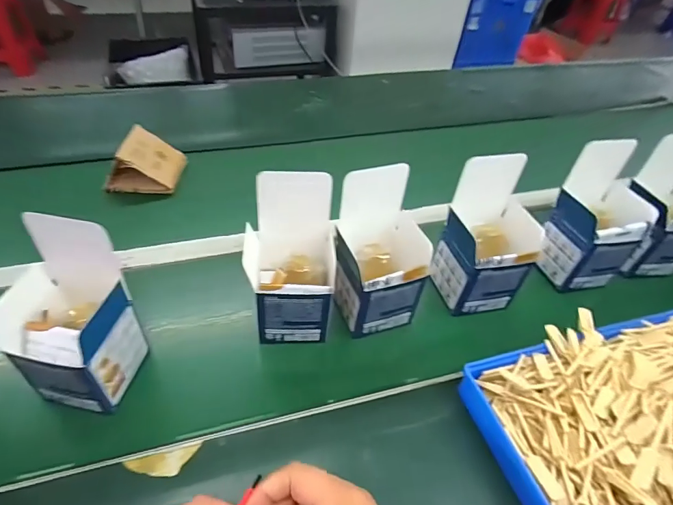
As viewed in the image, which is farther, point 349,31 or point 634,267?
point 349,31

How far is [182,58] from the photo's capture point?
225.4 centimetres

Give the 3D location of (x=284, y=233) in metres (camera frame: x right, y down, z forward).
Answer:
(-0.060, -0.021, 0.452)

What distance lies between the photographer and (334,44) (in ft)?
6.709

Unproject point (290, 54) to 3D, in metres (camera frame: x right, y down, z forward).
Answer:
(-0.238, -0.994, 1.994)

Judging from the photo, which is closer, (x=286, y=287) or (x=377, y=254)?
(x=286, y=287)

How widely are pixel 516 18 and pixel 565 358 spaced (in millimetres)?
2079

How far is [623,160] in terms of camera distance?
1.768 ft

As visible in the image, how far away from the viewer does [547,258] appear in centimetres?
58.6

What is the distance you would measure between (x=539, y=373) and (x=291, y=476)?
0.946ft

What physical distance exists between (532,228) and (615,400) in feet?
0.640

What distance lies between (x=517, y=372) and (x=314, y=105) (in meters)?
0.731

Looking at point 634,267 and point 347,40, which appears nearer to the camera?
point 634,267

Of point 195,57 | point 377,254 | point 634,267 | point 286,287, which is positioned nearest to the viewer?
point 286,287

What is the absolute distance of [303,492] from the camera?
0.273 meters

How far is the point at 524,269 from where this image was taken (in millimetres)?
492

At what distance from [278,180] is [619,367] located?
0.398m

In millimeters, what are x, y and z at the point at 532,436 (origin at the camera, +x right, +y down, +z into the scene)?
(184, 174, 391)

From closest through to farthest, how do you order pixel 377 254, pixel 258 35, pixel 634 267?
pixel 377 254, pixel 634 267, pixel 258 35

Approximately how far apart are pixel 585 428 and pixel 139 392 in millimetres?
503

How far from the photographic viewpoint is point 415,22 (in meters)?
2.033

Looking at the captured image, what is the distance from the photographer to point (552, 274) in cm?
58.1

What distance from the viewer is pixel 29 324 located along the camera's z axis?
35.7 cm
